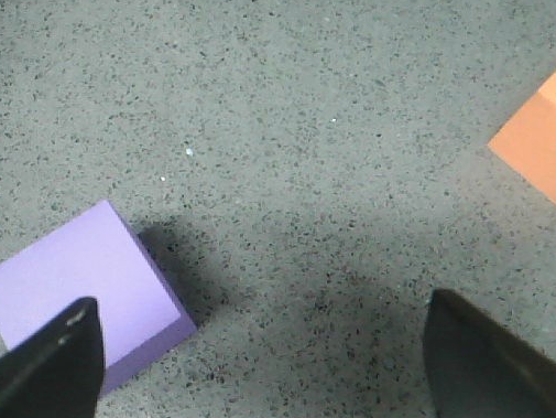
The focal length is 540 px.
1. Give an estimate of the distance between the spot at (284, 57) and the spot at (177, 221). (Unit: mm)
116
2. In three-dimensional space, how far apart are the spot at (11, 42) and the spot at (295, 258), in mm?
210
3. From the camera, how far is the spot at (280, 104), in mm?
310
4. Please verify whether the lens is less than 500 mm from the spot at (295, 258). (Y/N)
Y.
5. Is the spot at (324, 199) more than 180 mm from where the picture was taken? (Y/N)
Y.
